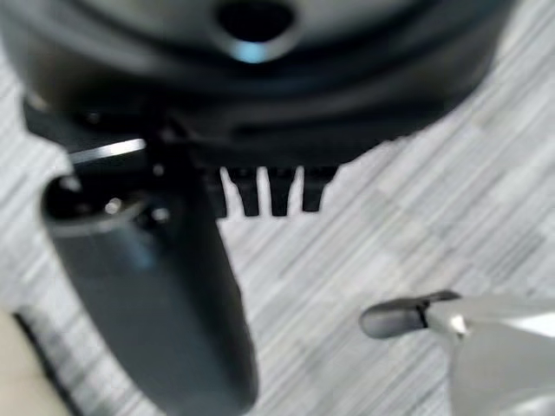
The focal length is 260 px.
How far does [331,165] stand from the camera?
0.256 feet

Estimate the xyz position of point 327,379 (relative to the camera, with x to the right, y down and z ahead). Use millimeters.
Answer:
(118, 379, 612)

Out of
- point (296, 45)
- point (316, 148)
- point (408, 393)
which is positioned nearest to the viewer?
point (296, 45)

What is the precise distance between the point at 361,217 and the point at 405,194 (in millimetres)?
114

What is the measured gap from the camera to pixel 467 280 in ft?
1.986

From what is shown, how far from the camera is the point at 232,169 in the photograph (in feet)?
0.389

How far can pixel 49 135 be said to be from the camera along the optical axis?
0.167 ft

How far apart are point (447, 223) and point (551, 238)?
0.235 meters

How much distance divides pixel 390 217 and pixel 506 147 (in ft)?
1.009

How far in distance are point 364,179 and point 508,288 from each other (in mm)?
409

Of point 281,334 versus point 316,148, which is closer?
point 316,148

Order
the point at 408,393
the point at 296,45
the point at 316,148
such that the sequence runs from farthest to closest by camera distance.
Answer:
the point at 408,393
the point at 316,148
the point at 296,45

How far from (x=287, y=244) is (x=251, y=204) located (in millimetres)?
471

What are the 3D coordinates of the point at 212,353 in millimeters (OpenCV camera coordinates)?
(-16, 34, 65)

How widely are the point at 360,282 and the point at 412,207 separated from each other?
0.213m

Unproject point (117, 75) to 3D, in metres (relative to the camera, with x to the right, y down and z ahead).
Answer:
(-0.026, -0.023, 0.042)

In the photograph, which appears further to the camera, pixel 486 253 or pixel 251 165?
pixel 486 253

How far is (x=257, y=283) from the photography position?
2.056ft

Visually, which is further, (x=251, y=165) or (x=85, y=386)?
(x=85, y=386)

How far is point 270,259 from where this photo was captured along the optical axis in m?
0.625

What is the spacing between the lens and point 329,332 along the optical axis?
613 millimetres

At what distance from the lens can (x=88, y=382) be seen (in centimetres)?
66.2

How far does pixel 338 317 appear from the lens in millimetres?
612
